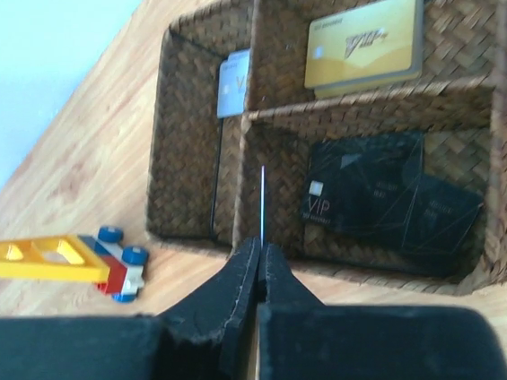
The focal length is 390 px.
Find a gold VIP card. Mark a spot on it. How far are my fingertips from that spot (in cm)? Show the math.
Where the fingertips would meet: at (261, 248), depth ≈ 14.9 cm
Gold VIP card: at (366, 38), depth ≈ 27.2 cm
Ahead = object depth − fingertip depth = 27.2 − 14.9 = 12.3 cm
Right of the fingertips ≈ 6.9 cm
Down from the fingertips ≈ -13.4 cm
Distance = √(ahead² + right² + down²) = √(12.3² + 6.9² + (-13.4)²) = 19.5 cm
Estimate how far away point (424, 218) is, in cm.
24.0
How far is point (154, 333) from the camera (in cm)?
3.6
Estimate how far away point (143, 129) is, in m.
0.48
